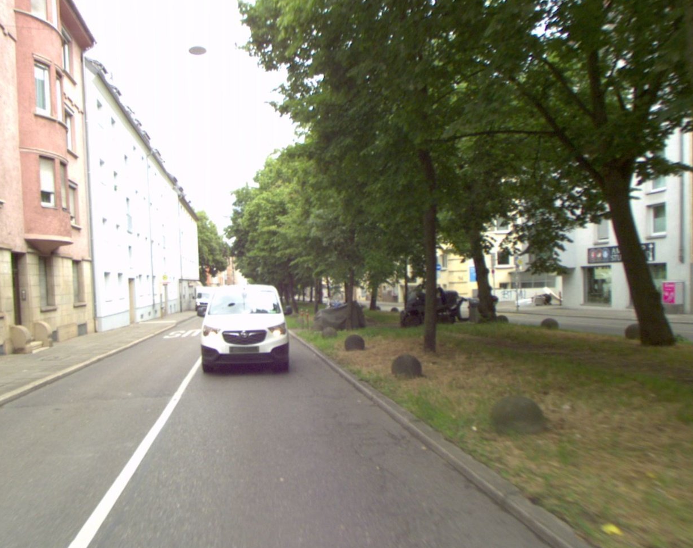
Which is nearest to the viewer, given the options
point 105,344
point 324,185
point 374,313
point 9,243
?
point 324,185

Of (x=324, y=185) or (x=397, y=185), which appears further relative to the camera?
(x=324, y=185)

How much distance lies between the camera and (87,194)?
22.3 metres

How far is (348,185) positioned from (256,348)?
3975 mm

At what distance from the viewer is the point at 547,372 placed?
28.9ft

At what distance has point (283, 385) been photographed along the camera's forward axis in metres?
9.49

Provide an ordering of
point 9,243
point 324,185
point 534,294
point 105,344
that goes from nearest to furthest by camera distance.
point 324,185, point 9,243, point 105,344, point 534,294

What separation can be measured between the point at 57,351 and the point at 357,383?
11.6 m

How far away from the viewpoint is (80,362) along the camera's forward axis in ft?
41.5

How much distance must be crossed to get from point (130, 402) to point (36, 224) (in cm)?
1093

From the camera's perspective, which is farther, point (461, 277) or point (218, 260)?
point (218, 260)

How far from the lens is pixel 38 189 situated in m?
15.7

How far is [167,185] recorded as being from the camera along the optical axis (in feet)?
149

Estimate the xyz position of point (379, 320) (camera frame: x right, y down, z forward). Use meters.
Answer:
(1.33, 2.26, 25.57)

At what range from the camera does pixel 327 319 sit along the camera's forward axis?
19.9 m

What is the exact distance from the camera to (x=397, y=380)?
853 cm

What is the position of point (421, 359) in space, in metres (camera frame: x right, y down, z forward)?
(1.43, 1.80, 11.25)

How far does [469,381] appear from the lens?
8.65 meters

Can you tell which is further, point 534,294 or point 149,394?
point 534,294

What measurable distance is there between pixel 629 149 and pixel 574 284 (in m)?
22.7

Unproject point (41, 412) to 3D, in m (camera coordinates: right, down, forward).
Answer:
(-4.91, 2.21, 7.42)

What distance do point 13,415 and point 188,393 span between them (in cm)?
282

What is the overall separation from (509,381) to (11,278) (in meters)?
13.9
